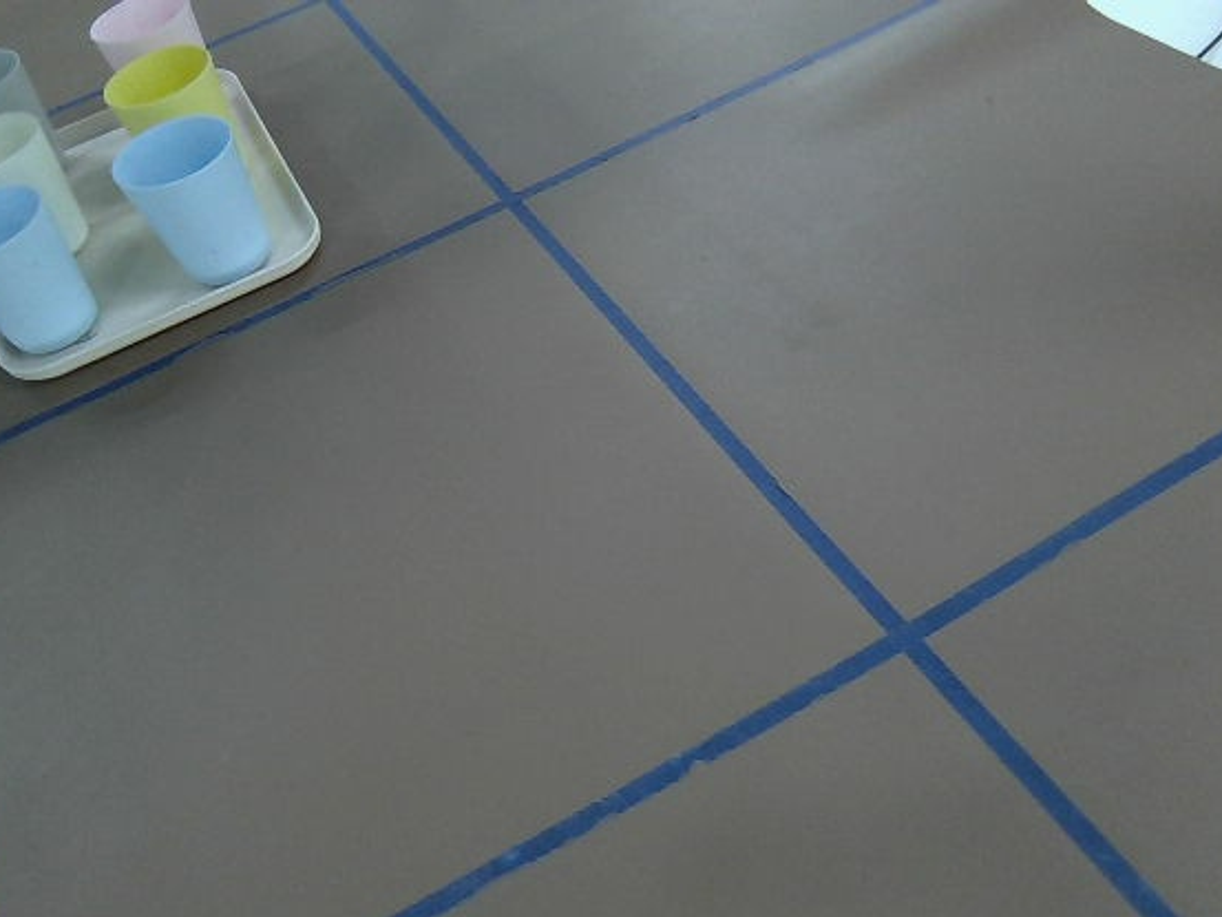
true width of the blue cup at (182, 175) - 6.5 centimetres
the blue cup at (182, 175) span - 10.1 centimetres
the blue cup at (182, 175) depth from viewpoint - 65.2 centimetres
